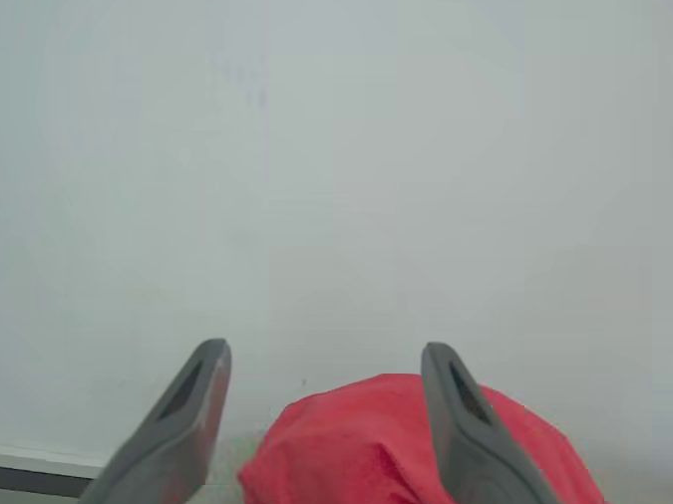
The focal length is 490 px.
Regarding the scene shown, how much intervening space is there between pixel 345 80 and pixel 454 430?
53.1cm

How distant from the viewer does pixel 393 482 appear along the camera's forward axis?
233 mm

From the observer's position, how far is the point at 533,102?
60.6cm

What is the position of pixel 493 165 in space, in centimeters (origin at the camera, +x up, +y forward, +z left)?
(10.5, 62.3, -19.2)

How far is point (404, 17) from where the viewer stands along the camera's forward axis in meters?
0.556

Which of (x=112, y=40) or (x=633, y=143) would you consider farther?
(x=633, y=143)

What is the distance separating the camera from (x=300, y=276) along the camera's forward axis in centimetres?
62.5

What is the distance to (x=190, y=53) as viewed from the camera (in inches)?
21.02

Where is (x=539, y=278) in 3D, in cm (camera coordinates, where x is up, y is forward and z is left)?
(-3.7, 68.3, -28.3)

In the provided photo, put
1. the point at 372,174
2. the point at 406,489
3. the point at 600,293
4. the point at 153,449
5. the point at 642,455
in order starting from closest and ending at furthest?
1. the point at 153,449
2. the point at 406,489
3. the point at 372,174
4. the point at 600,293
5. the point at 642,455

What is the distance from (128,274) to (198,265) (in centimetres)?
8.5

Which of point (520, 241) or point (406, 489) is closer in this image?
point (406, 489)

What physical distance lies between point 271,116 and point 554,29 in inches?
13.13

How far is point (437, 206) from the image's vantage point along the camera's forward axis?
24.71 inches

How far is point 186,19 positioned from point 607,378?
767 millimetres

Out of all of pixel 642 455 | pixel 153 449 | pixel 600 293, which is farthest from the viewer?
pixel 642 455

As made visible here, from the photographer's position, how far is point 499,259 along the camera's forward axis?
663 millimetres

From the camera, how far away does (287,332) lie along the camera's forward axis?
64.5 cm

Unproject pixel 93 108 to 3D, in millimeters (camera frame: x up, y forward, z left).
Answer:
(150, 532, 256)

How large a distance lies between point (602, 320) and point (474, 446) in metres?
0.748

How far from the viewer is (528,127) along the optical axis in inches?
24.22

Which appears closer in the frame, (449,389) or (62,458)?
(449,389)

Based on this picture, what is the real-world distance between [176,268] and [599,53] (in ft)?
1.837
